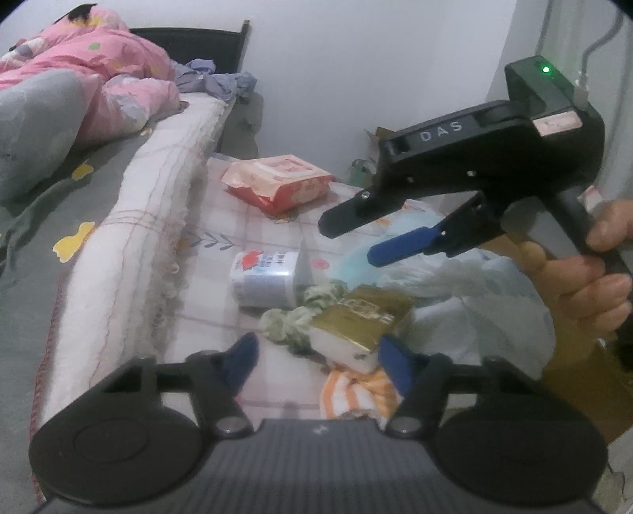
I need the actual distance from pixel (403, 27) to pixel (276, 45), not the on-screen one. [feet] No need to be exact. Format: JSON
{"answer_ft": 3}
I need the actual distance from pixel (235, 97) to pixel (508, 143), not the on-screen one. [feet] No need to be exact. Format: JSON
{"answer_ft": 5}
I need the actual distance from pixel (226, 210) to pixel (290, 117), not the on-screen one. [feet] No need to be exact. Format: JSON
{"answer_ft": 5}
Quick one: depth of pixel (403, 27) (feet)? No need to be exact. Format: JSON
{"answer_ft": 5}
